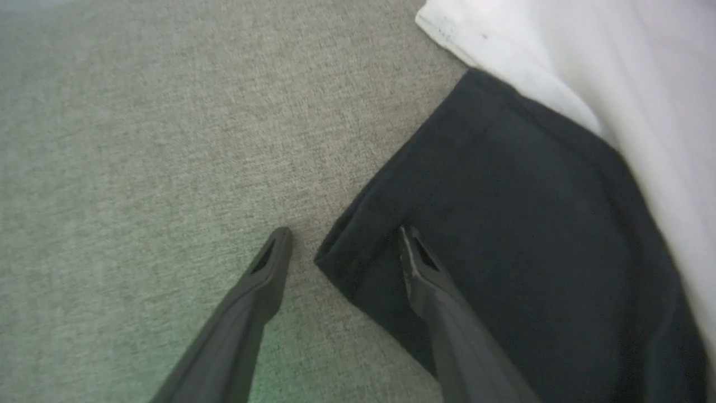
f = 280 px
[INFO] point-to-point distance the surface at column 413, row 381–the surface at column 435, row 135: 9cm
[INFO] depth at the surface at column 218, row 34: 13cm
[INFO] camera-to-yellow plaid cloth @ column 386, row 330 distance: No yellow plaid cloth visible
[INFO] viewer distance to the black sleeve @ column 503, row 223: 11cm
